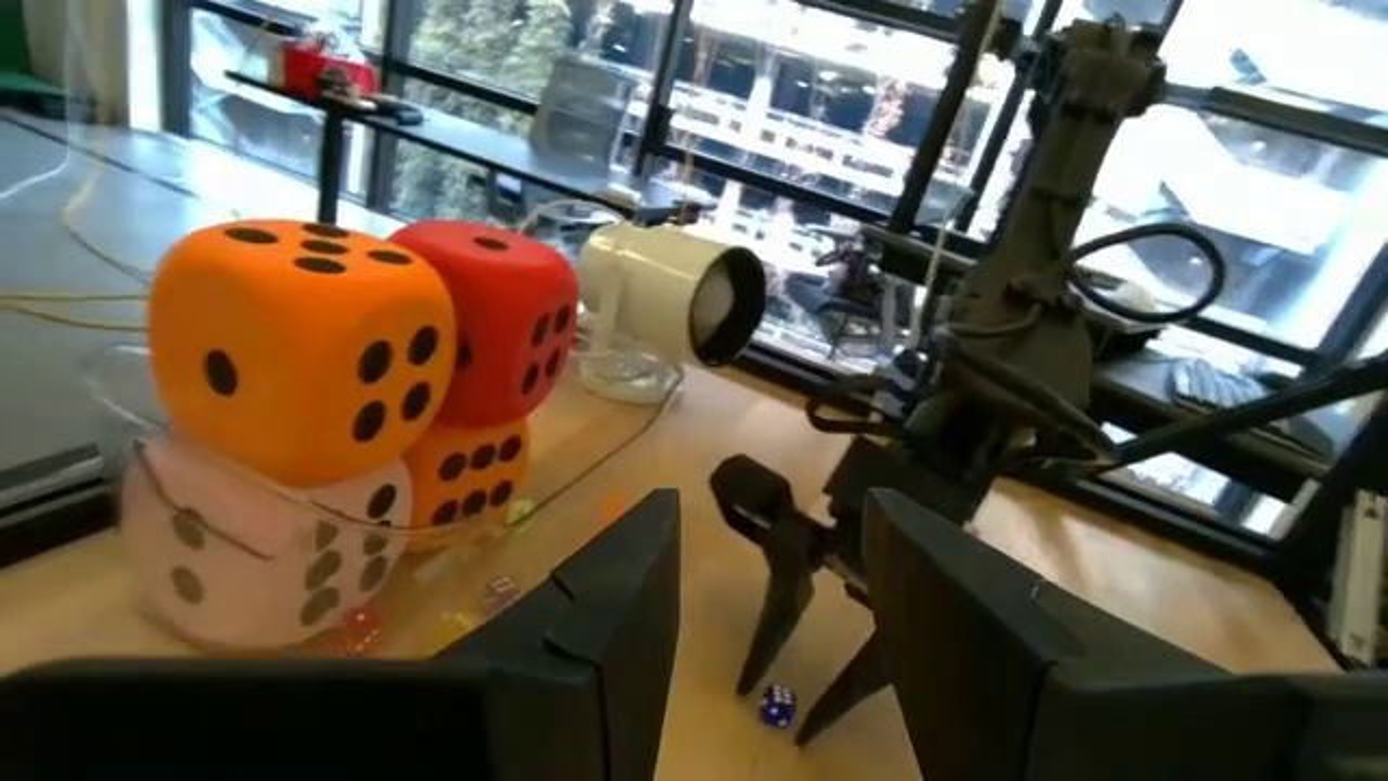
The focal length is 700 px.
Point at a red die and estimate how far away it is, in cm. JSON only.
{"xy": [508, 278], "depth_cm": 33.1}
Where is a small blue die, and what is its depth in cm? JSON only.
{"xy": [777, 697], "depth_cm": 36.5}
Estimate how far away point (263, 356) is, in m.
0.248
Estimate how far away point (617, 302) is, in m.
0.630
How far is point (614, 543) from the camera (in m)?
0.085
